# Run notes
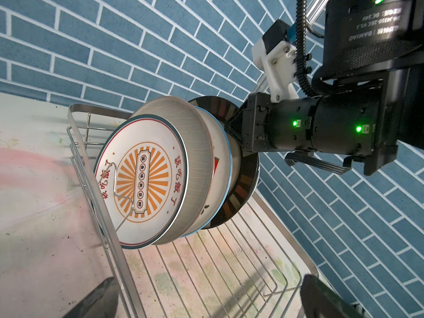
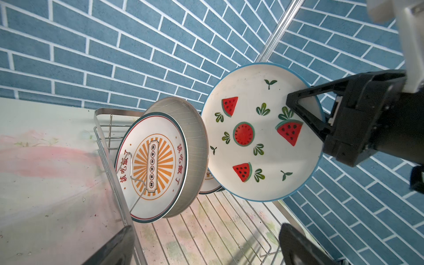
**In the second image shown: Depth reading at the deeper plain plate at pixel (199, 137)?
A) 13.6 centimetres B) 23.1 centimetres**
B) 23.1 centimetres

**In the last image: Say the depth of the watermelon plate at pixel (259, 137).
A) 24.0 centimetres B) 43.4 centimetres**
A) 24.0 centimetres

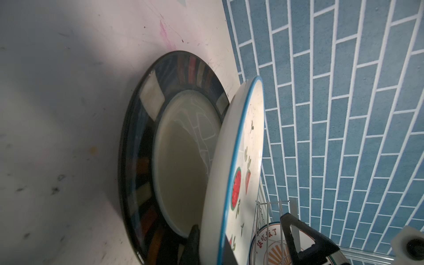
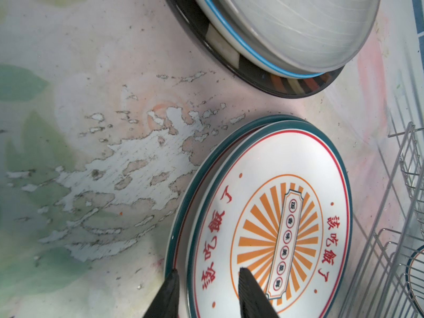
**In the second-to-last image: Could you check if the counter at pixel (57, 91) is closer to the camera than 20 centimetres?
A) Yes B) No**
A) Yes

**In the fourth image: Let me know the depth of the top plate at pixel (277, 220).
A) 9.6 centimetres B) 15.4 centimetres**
B) 15.4 centimetres

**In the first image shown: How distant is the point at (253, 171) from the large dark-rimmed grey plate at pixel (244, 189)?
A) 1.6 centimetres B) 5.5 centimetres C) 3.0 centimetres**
C) 3.0 centimetres

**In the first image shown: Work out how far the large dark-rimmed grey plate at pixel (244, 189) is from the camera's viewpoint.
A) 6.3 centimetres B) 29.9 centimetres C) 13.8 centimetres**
B) 29.9 centimetres

